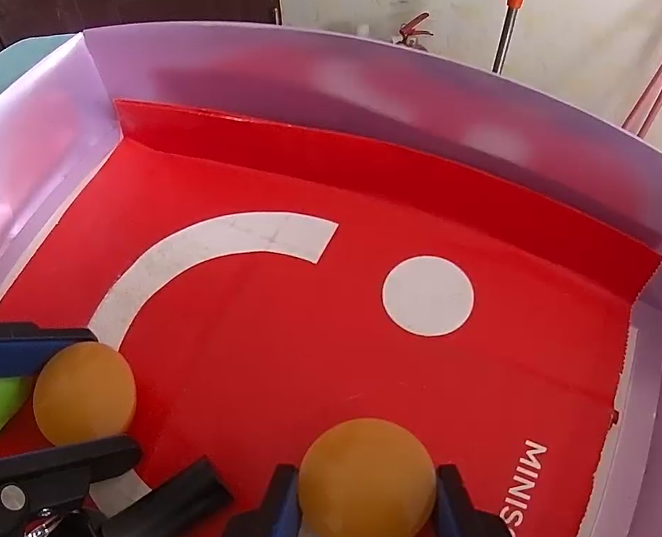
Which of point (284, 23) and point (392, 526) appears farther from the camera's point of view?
point (284, 23)

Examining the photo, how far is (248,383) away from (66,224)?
0.132 metres

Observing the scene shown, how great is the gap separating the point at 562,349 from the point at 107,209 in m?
0.203

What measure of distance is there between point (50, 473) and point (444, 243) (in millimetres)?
150

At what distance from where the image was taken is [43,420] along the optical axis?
0.114 metres

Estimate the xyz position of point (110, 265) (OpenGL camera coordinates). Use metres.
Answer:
(-0.094, 0.006, -0.171)

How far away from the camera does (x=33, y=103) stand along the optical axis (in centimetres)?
17.3

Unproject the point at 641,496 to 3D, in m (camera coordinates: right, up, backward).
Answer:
(0.105, -0.071, -0.105)

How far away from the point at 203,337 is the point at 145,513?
0.065 m

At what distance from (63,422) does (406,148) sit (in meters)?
0.148

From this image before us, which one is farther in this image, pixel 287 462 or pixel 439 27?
pixel 439 27

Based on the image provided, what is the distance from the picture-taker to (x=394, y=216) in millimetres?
168

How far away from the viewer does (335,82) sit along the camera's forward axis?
150mm

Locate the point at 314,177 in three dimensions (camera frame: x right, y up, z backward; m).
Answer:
(-0.007, 0.038, -0.178)

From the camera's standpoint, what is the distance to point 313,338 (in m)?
0.146

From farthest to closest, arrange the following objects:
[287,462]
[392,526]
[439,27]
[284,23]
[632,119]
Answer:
[284,23], [439,27], [632,119], [287,462], [392,526]

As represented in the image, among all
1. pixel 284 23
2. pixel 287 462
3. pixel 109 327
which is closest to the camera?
pixel 287 462

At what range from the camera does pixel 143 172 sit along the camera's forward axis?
0.199 metres

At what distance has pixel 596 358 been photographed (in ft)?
0.430

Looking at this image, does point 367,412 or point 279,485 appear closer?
point 279,485

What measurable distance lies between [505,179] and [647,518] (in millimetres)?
126

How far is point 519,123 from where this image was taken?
0.128m

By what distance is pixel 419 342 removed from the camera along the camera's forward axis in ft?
0.466
